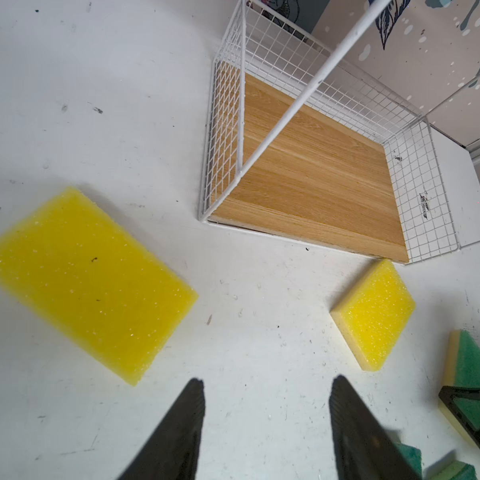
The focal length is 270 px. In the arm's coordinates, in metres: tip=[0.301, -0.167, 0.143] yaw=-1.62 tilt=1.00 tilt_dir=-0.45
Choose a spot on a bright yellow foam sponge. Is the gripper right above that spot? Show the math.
Bright yellow foam sponge: pixel (66, 261)
Going straight down, the gripper lands at: (170, 377)
Offset right in the picture ≈ -0.077 m
Offset up in the picture ≈ 0.064 m
Picture right, in the arm's axes = (cos(yaw), sin(yaw)) = (cos(-1.62), sin(-1.62)) = (-0.049, -0.999)
Picture up, in the arm's axes = (-sin(yaw), cos(yaw)) = (0.999, -0.049)
Move = offset right * picture right + offset up * picture up = -0.077 * (-0.049, -0.999) + 0.064 * (0.999, -0.049) = (0.068, 0.074) m
Goal = tip + move = (0.301, -0.167) + (0.068, 0.074) = (0.369, -0.093) m
Distance to move = sqrt(0.068^2 + 0.074^2) = 0.100 m
Lined up (within 0.02 m)? 0.100 >= 0.02, so no
